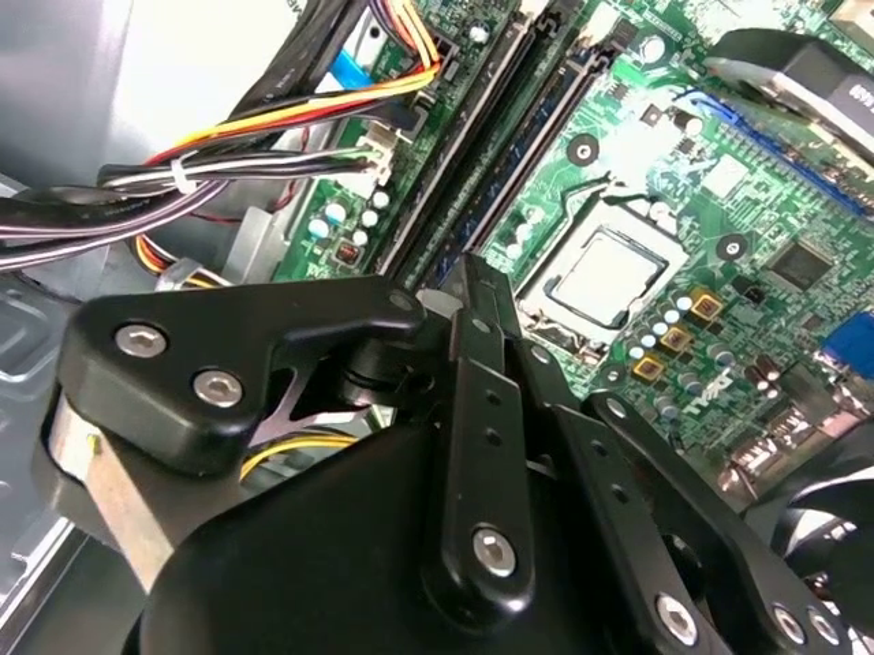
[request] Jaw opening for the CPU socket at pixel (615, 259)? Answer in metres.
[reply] 0.056 m
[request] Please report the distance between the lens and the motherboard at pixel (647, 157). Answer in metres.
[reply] 0.200 m
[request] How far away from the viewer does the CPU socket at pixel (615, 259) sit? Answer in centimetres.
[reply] 21.7 cm
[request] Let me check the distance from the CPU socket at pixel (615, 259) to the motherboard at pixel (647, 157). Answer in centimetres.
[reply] 4.0 cm
